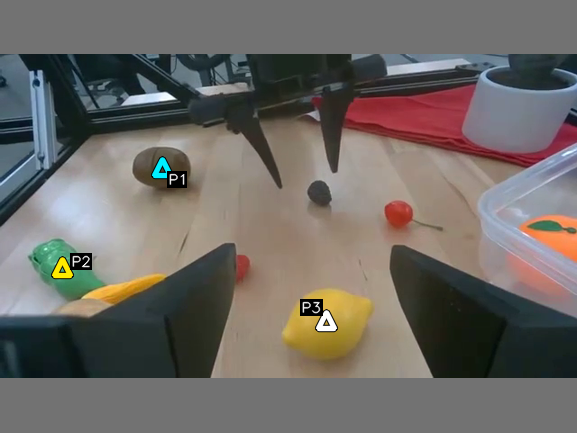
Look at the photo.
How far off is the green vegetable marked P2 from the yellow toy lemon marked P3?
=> 0.227 meters.
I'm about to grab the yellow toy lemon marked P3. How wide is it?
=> 0.047 meters.
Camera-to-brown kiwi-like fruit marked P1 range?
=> 0.339 meters.
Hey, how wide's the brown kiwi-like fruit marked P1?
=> 0.065 meters.
